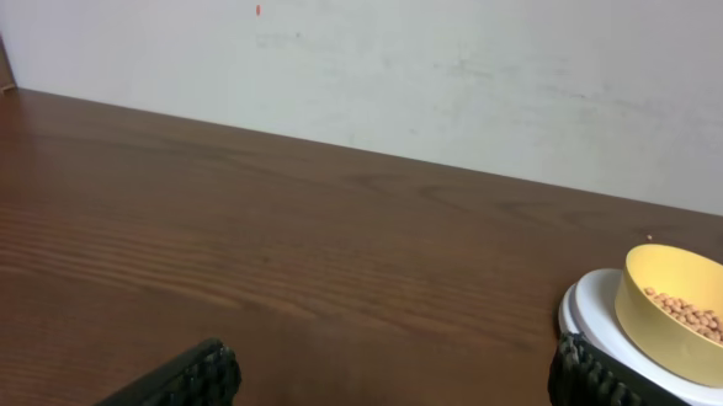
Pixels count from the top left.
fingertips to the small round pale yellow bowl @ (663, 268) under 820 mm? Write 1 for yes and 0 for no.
1
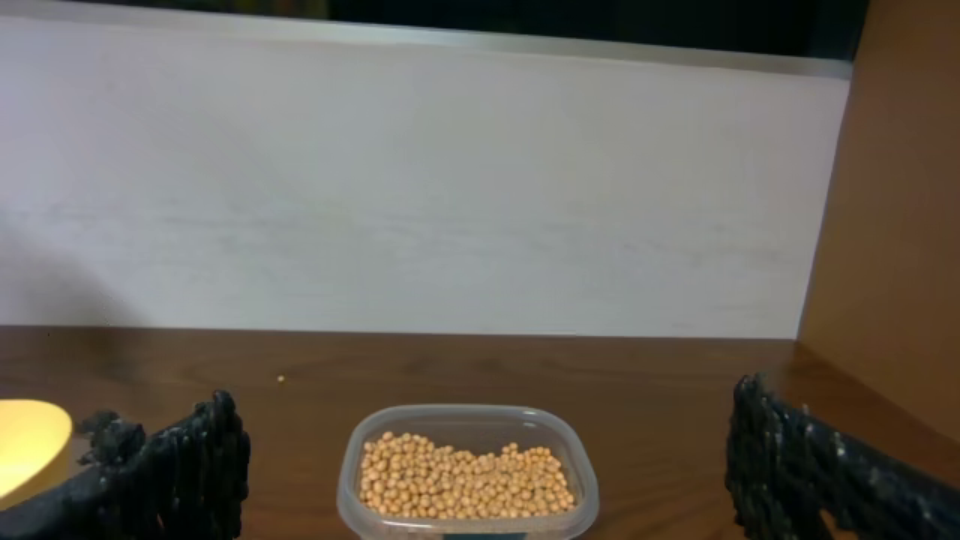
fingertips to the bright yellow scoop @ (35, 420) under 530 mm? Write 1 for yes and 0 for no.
1
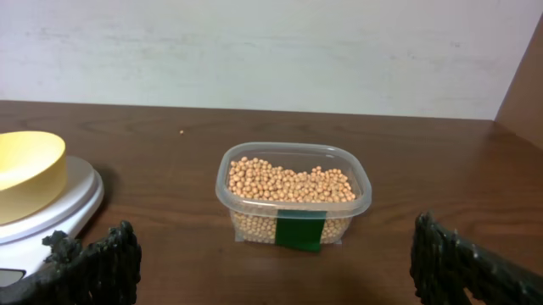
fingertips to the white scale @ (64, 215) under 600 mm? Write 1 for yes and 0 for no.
1
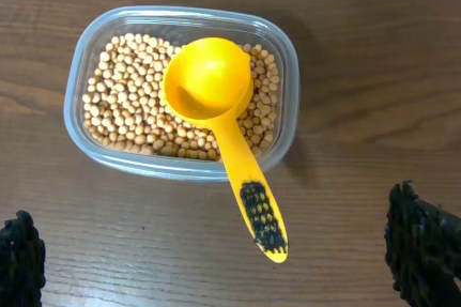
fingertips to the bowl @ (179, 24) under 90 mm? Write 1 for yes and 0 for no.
0
